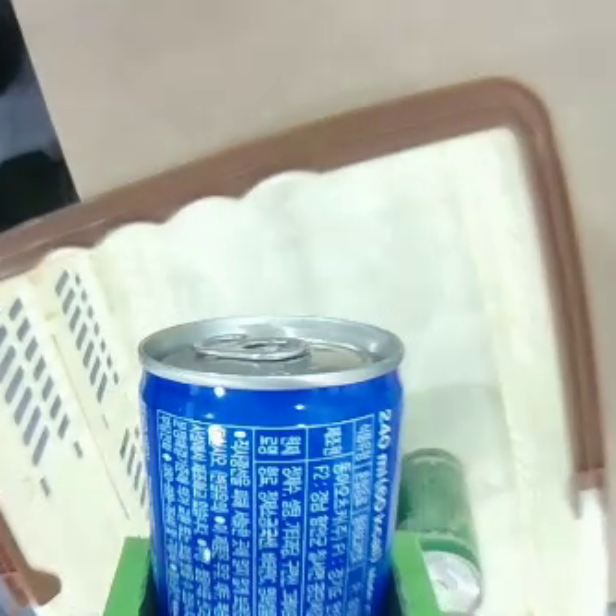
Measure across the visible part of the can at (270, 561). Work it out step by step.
Real span ≈ 4.3 cm
Opposite edges: (155, 561), (388, 561)
Span in pixels = 388 − 155 = 233 px
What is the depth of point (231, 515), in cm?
10.9
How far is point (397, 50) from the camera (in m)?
0.35
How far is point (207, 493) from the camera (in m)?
0.11
